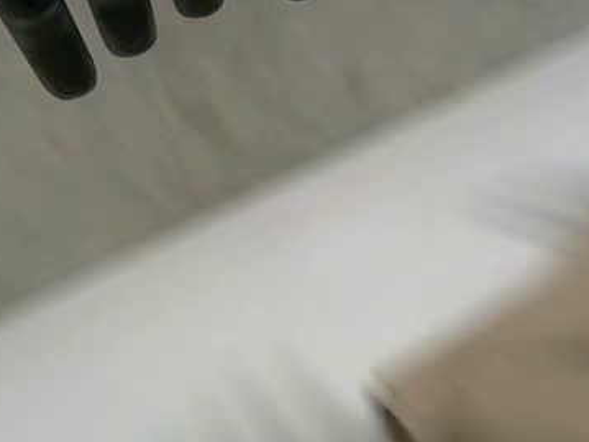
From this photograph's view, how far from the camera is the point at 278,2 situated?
0.70m

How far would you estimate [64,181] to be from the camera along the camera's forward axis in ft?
2.17

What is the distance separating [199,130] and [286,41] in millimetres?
137

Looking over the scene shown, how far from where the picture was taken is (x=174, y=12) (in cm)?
66.1

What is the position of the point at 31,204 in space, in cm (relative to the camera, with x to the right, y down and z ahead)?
(-26.3, -1.6, 65.5)

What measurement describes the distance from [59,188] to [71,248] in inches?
2.56

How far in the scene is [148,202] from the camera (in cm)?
70.2

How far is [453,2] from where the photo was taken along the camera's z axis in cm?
78.1

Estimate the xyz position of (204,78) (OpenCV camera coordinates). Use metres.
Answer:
(-0.095, -0.151, 0.690)

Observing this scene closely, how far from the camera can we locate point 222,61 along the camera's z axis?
0.69 meters

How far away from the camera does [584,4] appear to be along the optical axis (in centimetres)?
85.7

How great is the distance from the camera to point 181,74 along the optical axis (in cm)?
68.0

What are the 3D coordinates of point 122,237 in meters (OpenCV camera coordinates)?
(-0.184, 0.018, 0.695)

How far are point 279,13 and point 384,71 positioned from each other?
14.6 centimetres

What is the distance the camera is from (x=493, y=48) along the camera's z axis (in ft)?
2.69
